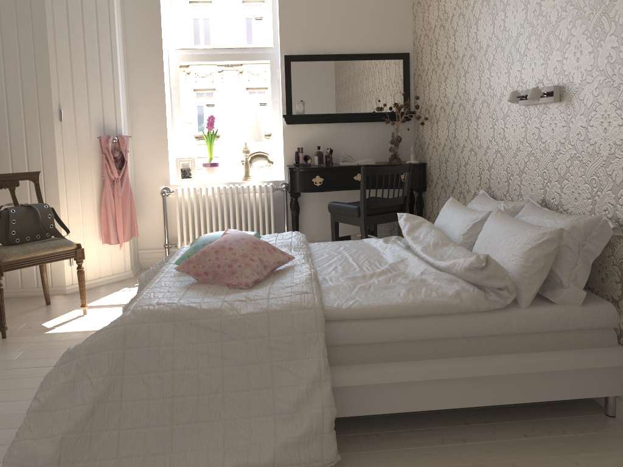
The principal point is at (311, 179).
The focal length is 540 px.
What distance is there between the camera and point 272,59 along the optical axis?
469cm

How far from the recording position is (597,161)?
2085 millimetres

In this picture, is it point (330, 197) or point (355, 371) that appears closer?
point (355, 371)

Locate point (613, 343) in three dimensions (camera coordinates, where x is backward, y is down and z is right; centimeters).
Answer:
(-197, 60, 111)

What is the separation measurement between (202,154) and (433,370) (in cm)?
330

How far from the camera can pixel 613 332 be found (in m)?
1.98

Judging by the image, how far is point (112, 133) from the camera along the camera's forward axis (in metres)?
4.05

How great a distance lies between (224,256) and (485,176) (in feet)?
5.68

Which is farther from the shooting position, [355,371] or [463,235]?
[463,235]

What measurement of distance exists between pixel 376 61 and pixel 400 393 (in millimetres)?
3172

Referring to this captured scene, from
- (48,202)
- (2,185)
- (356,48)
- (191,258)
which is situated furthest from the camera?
(356,48)

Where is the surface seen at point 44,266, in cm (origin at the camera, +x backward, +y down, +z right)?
(-349, 57, -174)

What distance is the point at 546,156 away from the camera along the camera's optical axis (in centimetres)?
246

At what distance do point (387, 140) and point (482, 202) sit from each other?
183 cm

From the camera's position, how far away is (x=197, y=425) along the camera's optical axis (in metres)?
1.70

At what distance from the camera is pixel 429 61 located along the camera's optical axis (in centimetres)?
412

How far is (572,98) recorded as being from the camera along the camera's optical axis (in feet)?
7.32

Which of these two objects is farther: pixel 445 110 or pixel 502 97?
pixel 445 110

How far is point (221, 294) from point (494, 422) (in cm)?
113

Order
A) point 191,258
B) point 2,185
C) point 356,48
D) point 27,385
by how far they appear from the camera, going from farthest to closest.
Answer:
point 356,48 → point 2,185 → point 27,385 → point 191,258

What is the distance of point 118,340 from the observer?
1.79 metres

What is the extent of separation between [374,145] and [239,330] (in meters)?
3.00

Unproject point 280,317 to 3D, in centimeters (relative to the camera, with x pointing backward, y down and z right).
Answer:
(-182, 47, -11)
